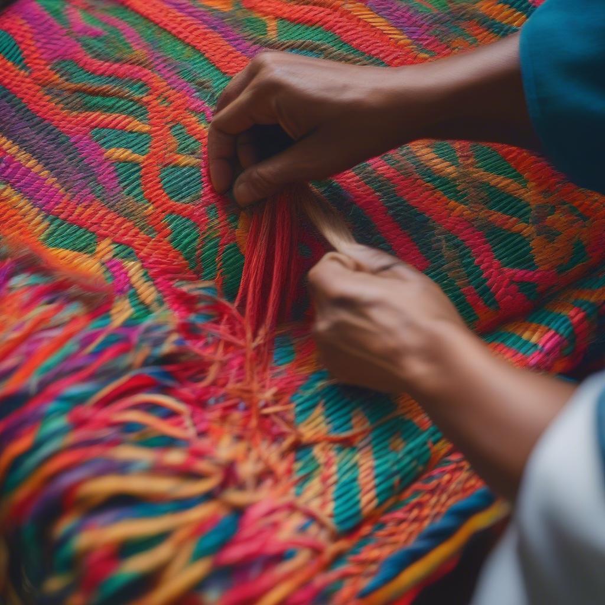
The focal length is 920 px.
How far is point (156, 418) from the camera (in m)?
0.45
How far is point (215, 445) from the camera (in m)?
0.45
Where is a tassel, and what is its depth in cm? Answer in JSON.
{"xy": [281, 254], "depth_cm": 52.8}
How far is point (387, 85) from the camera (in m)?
0.51
